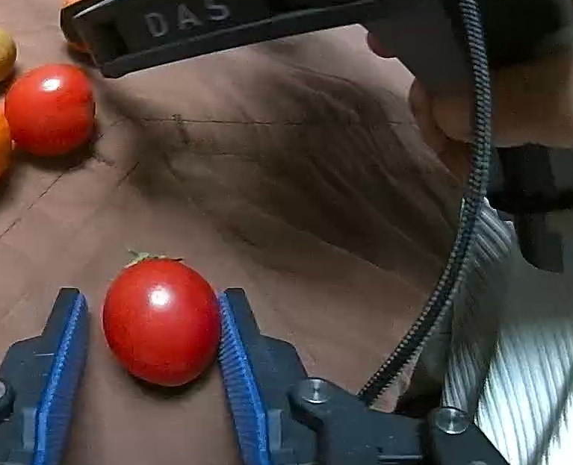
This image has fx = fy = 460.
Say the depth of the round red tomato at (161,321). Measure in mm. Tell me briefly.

102 millimeters from the camera.

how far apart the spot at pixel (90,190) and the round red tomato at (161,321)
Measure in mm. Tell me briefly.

Straight line: 58 millimeters.

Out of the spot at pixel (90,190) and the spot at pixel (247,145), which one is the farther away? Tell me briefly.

It's the spot at pixel (247,145).

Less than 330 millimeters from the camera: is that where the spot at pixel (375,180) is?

yep

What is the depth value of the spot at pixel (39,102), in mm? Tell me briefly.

119 millimeters from the camera.

